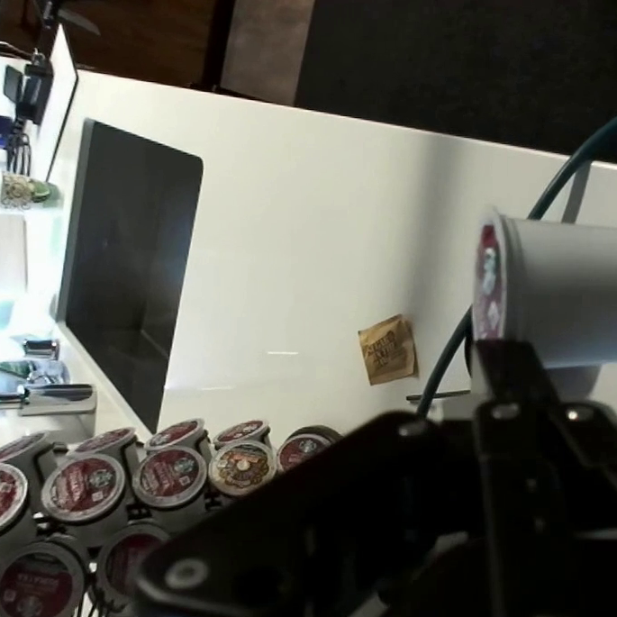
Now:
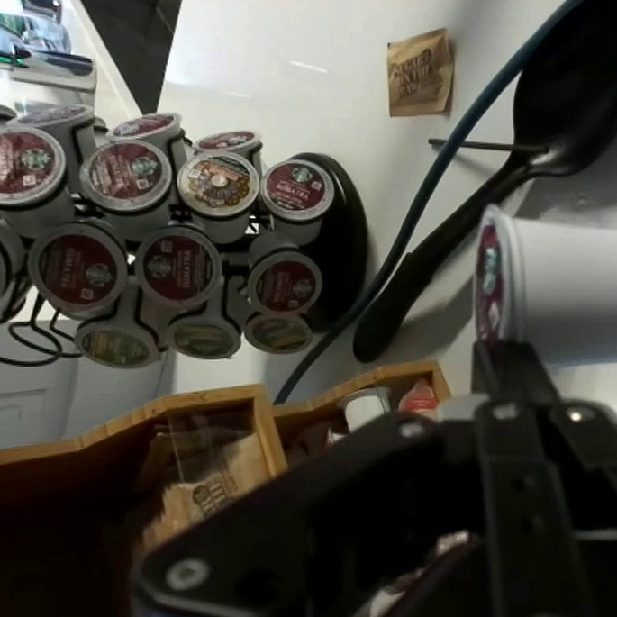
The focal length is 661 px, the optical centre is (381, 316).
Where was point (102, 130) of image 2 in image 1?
[141, 444]
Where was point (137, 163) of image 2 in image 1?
[178, 464]
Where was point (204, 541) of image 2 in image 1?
on the gripper
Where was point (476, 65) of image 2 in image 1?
[430, 336]
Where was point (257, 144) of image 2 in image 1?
[266, 429]
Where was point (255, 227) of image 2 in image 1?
hidden
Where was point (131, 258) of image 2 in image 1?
hidden
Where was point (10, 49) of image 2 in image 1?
[19, 390]
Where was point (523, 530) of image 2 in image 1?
on the gripper
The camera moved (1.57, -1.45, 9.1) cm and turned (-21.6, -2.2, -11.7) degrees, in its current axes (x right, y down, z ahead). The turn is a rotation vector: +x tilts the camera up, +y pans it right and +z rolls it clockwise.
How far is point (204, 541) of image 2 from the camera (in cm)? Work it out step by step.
In image 1: it moves with the camera, so can't triangulate
Depth by eye ≈ 9.1 cm
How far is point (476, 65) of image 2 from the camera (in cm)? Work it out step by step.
In image 1: (430, 336)
Lens distortion: small
Corrected for the turn = (430, 336) rotated by (21.6, 2.2, 11.7) degrees = (481, 92)
Disparity in y = 92 - 65 = 27 px
Pixels from centre = 92 - 316 = -224 px
Depth = (focal length * move down - pixels from centre * move ahead) / disparity = (661 * (-1.45) - (-224) * 9.1) / 27 = (-958.45 - (-2038.4)) / 27 = 1079.95 / 27 = 40.0 cm
